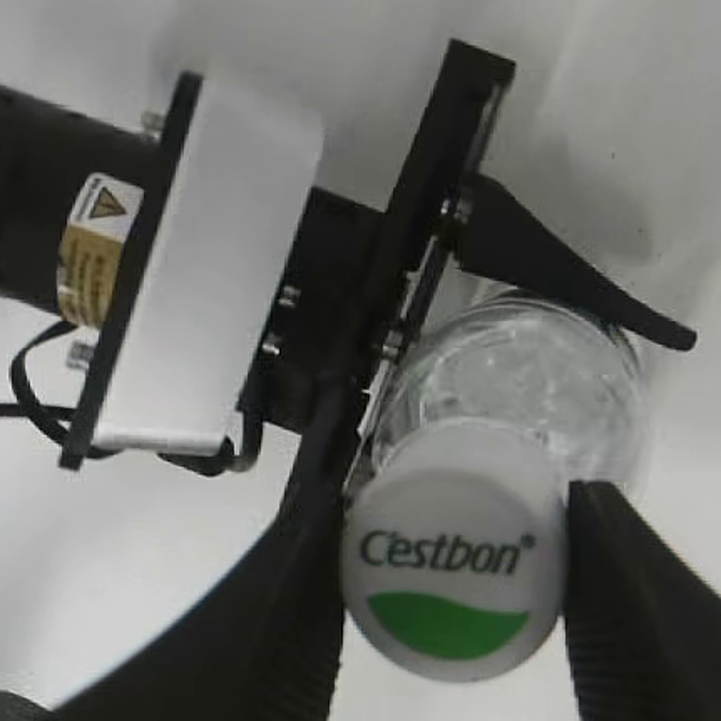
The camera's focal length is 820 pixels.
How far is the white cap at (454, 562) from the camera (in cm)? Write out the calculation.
Real size: about 3.4 cm
Edge pixels: (454, 424), (454, 680)
Apparent size = 680 - 424 = 256 px
Depth = focal length * real size / apparent size = 820 * 3.4 / 256 = 10.9 cm
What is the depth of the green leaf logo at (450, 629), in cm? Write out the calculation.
Real size: about 1.8 cm
Edge pixels: (377, 616), (510, 640)
Apparent size = sqrt((510 - 377)^2 + (640 - 616)^2) = 135 px
Depth = focal length * real size / apparent size = 820 * 1.8 / 135 = 10.9 cm
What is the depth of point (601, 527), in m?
0.101
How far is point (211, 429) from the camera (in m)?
0.144
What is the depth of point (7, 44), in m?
0.278
